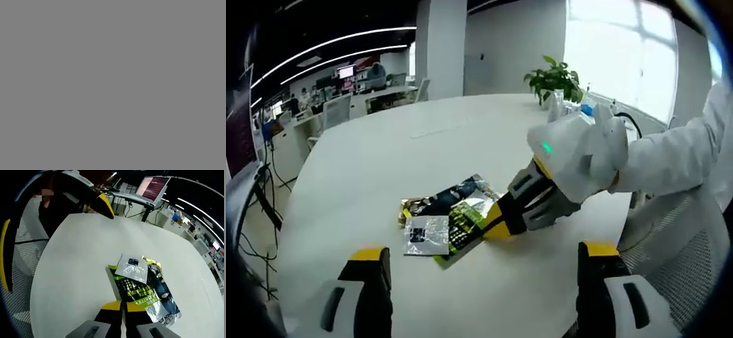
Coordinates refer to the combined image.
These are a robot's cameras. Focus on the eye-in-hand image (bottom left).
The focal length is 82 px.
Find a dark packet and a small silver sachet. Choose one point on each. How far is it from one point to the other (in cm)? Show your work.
Dark packet: pixel (162, 288), depth ≈ 15.7 cm
Small silver sachet: pixel (131, 269), depth ≈ 16.4 cm
Gap in the image plane ≈ 8.0 cm
Depth gap = 16.4 - 15.7 = 0.7 cm
Total distance = sqrt(gap in the image plane^2 + depth gap^2) = sqrt(8.0^2 + 0.7^2) = 8.0 cm
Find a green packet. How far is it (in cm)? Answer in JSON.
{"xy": [136, 290], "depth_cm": 13.9}
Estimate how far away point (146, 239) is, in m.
0.290
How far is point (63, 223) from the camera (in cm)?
21.7
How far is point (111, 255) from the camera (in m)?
0.184
